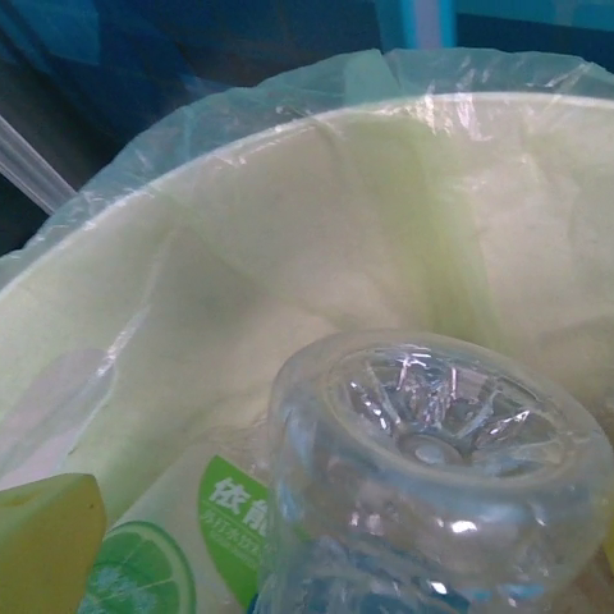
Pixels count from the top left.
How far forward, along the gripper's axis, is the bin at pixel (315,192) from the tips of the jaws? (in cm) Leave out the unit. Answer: 7.8
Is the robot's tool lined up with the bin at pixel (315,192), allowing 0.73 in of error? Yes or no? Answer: No
